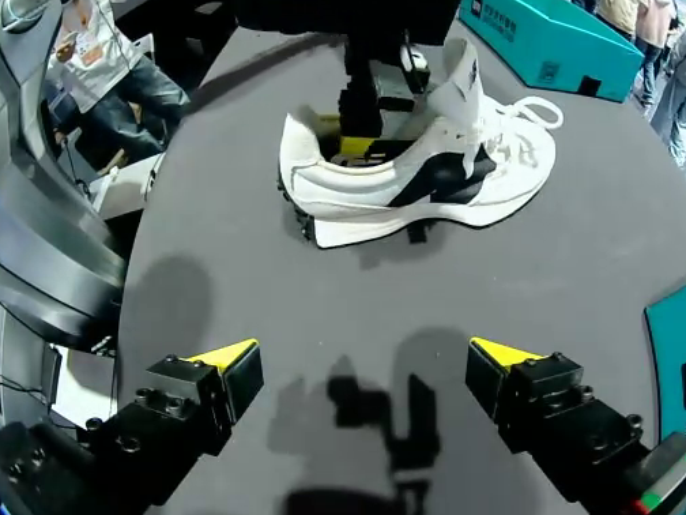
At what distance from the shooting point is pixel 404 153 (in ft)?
0.634

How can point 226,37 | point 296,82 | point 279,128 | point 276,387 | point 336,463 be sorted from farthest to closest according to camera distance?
point 226,37
point 296,82
point 279,128
point 276,387
point 336,463

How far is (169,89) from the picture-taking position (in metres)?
0.963

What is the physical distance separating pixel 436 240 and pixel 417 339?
96 millimetres

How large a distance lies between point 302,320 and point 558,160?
1.202ft

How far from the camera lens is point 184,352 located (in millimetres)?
248

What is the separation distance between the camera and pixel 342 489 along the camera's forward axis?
0.180 meters

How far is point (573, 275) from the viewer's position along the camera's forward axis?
224 millimetres

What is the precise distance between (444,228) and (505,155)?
0.092 meters

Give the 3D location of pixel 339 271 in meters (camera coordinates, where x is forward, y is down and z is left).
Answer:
(0.264, 0.013, 0.003)

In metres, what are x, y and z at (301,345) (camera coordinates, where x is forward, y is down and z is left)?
(0.240, 0.076, 0.036)

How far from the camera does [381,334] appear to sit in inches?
9.24

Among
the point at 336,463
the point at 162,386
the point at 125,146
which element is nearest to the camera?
the point at 162,386

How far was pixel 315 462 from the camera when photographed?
194mm

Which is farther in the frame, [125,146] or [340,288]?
[125,146]

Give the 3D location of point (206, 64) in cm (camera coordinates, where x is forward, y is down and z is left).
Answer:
(176.0, -152.2, 114.5)

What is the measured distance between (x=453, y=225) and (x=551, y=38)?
0.372 metres

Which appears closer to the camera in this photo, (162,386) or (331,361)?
(162,386)

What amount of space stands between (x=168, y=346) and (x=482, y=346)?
0.946 feet

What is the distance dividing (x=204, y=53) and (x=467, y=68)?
8.193ft

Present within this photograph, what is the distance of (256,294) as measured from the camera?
0.868ft

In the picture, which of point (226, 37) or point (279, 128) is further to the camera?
point (226, 37)

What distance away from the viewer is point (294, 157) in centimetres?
19.8
